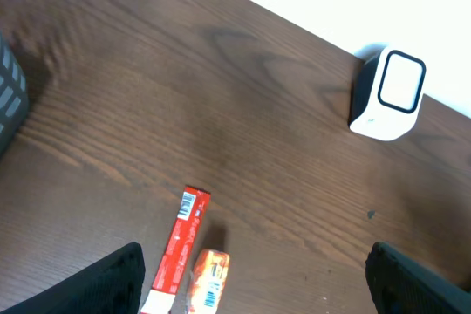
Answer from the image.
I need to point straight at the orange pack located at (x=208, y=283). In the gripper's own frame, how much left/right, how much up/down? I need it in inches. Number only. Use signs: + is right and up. [-1.8, -6.9]
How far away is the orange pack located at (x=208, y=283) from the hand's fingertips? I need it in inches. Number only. 9.0
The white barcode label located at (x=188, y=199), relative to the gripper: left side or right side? left
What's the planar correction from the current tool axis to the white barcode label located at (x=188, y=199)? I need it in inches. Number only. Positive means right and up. [-3.1, -5.1]
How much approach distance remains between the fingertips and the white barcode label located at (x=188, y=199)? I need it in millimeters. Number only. 222
